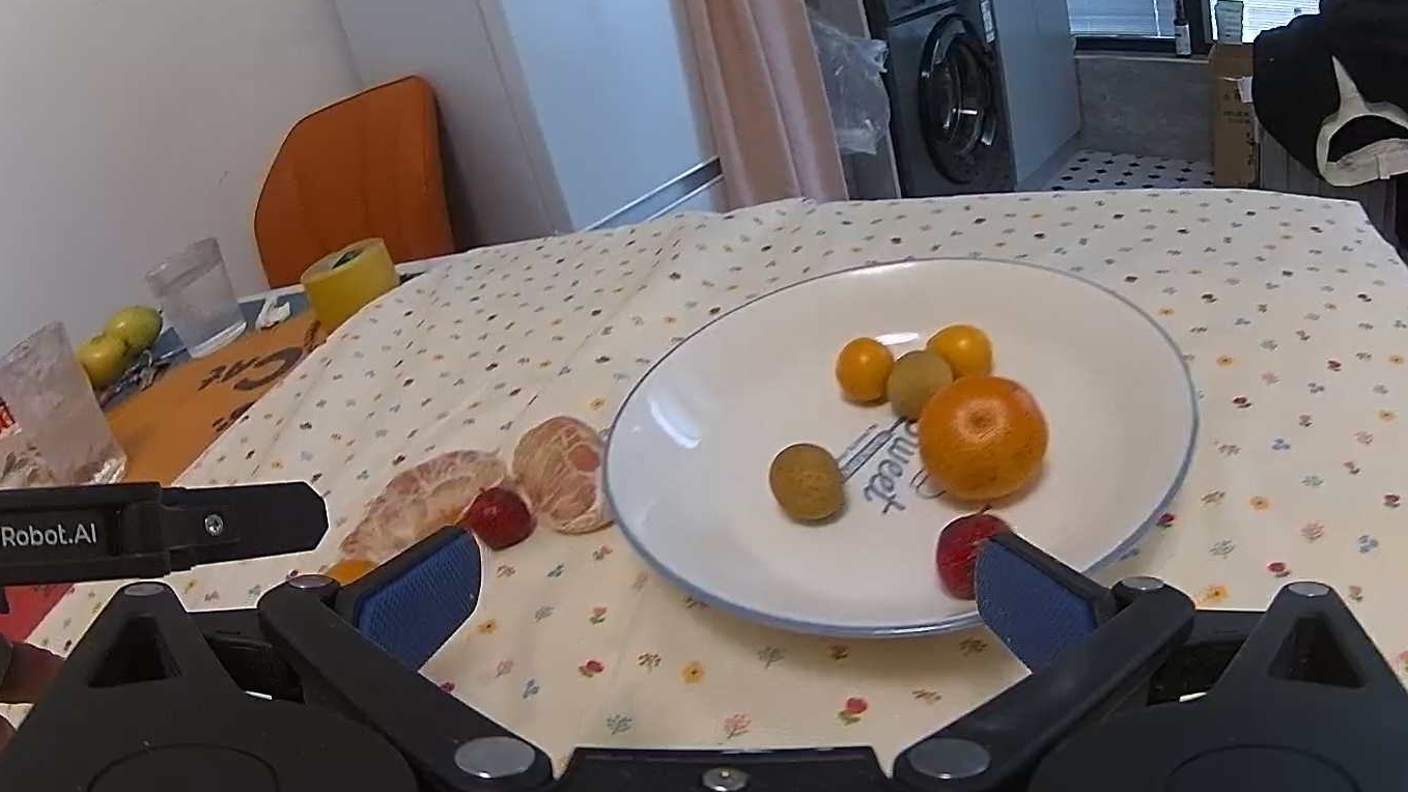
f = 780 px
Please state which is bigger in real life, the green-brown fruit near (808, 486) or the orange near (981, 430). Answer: The orange
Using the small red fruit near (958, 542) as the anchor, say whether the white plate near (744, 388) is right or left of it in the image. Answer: Left
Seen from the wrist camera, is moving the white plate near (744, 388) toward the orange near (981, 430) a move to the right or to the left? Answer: Right
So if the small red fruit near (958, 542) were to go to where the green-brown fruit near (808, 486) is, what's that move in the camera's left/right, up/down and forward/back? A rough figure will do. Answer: 4 cm to the left, 1 cm up and 5 cm forward
